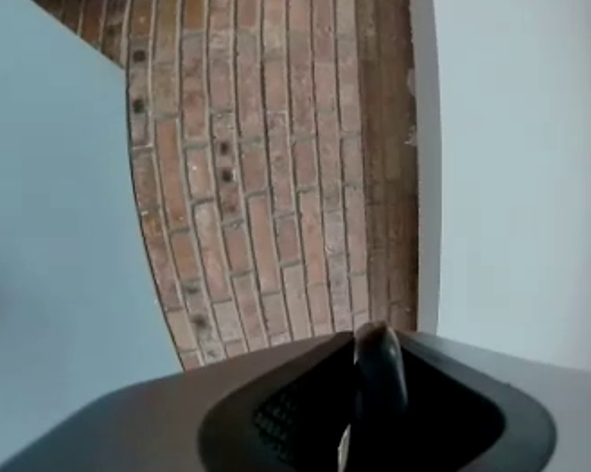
(1) Range to the spot at pixel x=169, y=232, in centimetres? Return JSON.
Solution: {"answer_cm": 61.6}
(2) What is the true 3D distance from the spot at pixel x=169, y=232 to the spot at pixel x=205, y=200, in centimetres? Return JSON.
Solution: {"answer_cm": 11.0}
(3) What's the spatial distance between the spot at pixel x=248, y=209 and the spot at pixel x=385, y=8, in centimetres? Return JSON.
Solution: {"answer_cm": 62.6}
